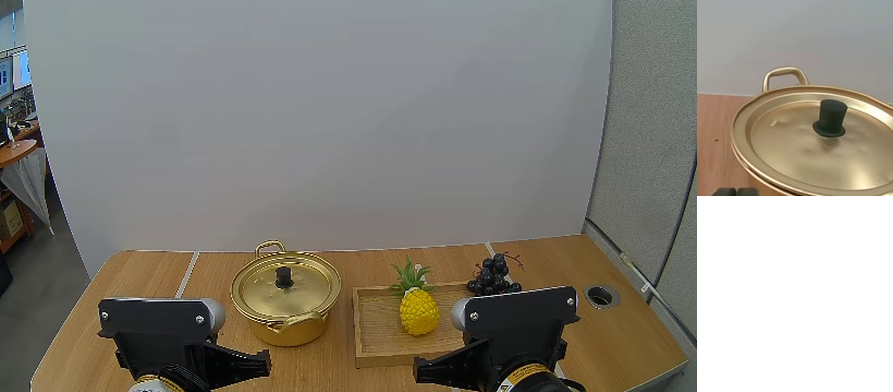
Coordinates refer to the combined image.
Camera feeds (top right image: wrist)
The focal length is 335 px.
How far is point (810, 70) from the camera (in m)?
0.477
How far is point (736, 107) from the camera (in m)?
0.465
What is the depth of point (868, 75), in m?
0.481
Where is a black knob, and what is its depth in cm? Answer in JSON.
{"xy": [829, 118], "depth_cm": 27.3}
